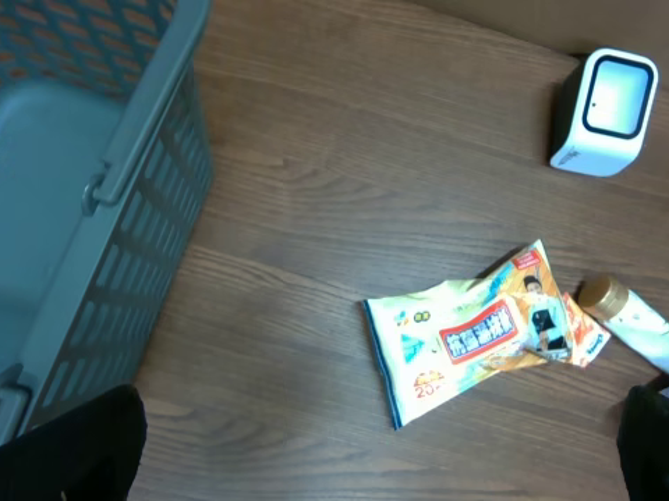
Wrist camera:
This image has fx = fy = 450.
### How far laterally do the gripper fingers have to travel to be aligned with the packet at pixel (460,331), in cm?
right by 9.0

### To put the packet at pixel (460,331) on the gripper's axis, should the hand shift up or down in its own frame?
down

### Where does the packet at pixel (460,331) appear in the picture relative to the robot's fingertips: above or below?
above

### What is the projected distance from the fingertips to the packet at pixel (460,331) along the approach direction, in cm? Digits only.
31.9

